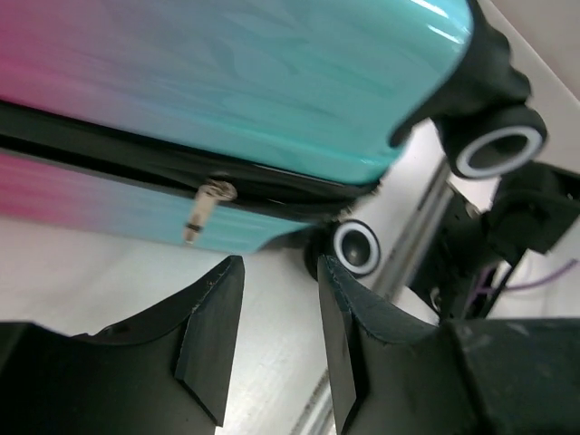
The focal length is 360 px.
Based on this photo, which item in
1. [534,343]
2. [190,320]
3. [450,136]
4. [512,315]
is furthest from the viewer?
[512,315]

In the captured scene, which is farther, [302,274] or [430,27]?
[302,274]

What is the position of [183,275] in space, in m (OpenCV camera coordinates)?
(-0.084, 0.041, 0.274)

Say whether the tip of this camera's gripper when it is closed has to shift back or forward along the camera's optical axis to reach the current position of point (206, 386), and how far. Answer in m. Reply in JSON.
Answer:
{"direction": "back", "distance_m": 0.062}

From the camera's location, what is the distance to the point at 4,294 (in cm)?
21.6

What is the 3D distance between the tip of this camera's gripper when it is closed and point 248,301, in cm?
15.2

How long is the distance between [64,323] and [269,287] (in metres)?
0.150

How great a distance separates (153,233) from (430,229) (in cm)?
33.2

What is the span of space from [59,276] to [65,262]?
1.0 centimetres

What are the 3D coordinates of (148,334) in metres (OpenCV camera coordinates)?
(-0.027, 0.021, 0.067)

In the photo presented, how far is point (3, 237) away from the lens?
228 millimetres

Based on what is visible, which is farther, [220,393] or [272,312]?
[272,312]

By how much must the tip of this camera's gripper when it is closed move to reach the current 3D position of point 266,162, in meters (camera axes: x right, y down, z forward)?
(-0.008, -0.048, 0.036)

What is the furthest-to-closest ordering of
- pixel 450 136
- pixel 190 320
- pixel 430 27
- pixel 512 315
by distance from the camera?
pixel 512 315, pixel 450 136, pixel 430 27, pixel 190 320

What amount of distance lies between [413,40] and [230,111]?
0.079m

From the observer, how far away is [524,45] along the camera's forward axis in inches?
20.50

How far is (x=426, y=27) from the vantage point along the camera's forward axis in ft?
0.430

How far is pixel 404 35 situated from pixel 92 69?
0.391 feet

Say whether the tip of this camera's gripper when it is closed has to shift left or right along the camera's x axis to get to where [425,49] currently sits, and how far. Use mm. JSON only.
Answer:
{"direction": "right", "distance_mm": 58}

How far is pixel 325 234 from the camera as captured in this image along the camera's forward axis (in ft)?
1.007

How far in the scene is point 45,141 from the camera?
161 mm

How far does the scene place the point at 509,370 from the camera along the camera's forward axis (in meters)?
0.031

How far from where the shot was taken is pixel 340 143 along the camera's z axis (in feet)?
0.585

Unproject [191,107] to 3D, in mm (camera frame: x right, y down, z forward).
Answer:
(-44, -50, 153)

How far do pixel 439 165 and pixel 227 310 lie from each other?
485 mm

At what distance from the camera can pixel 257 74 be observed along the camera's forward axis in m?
0.141

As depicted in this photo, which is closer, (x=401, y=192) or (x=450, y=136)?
(x=450, y=136)
